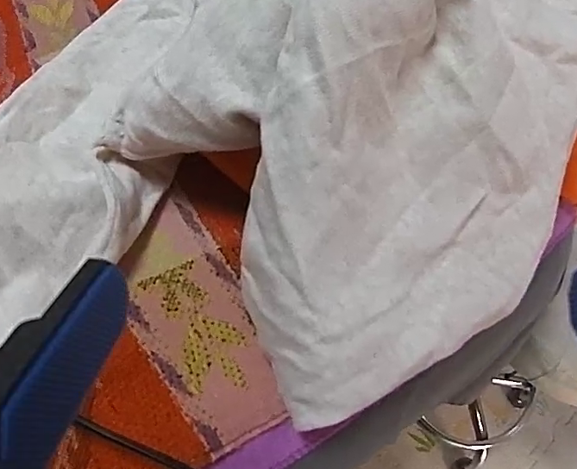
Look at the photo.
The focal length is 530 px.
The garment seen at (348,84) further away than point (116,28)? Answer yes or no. no
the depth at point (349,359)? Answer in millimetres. 211 millimetres
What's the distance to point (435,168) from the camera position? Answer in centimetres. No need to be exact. 22 centimetres
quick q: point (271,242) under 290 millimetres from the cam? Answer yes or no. yes
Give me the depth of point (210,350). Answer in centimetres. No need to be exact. 24 centimetres
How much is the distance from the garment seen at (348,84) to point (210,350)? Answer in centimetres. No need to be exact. 14 centimetres
